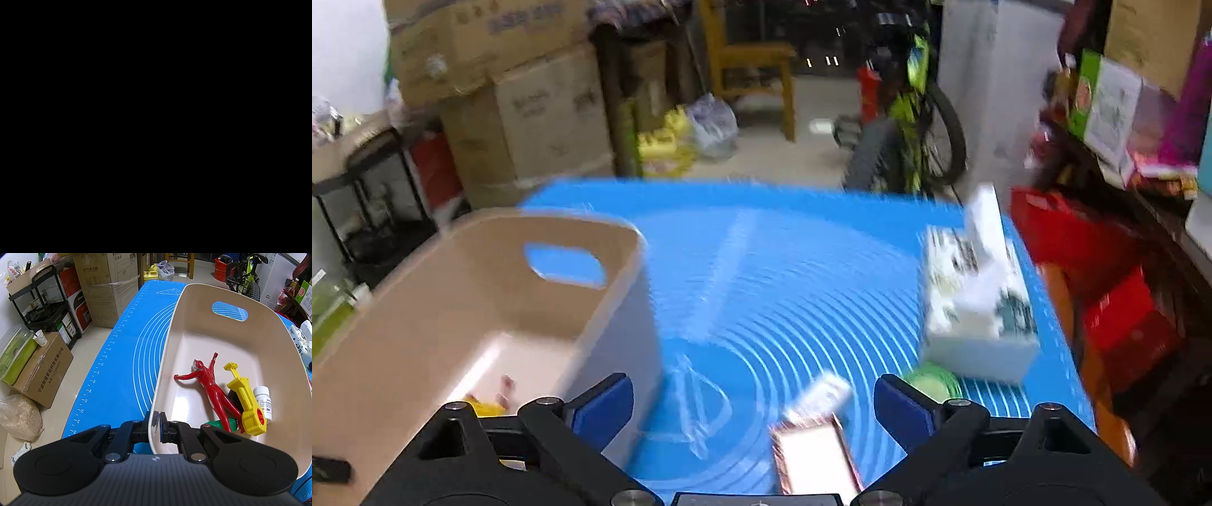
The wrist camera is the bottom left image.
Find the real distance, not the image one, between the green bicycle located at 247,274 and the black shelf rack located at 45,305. 1276 millimeters
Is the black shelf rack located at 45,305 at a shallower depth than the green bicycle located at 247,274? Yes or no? yes
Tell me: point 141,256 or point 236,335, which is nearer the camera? point 236,335
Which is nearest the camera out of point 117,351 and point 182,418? point 182,418
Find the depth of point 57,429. 616 millimeters
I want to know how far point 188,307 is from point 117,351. 165 millimeters
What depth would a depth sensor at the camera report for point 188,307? 253 millimeters
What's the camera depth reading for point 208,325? 288 millimeters
